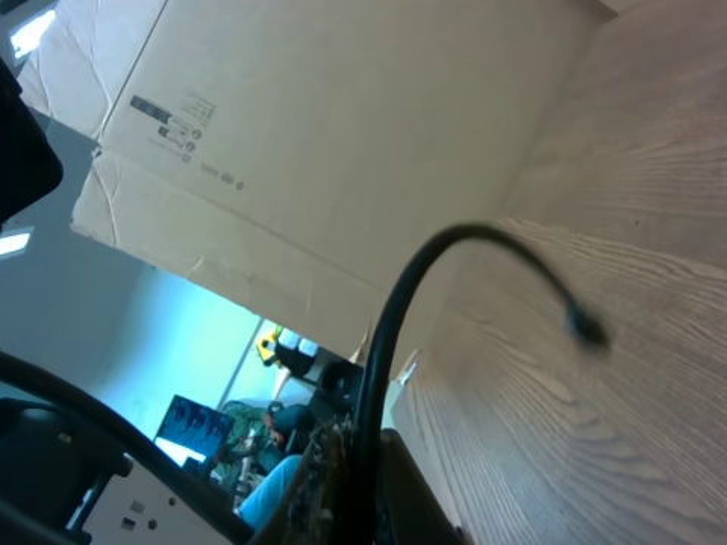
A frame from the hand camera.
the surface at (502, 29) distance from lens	86.2 centimeters.
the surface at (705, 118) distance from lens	48.6 centimeters.
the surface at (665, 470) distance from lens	35.5 centimeters.
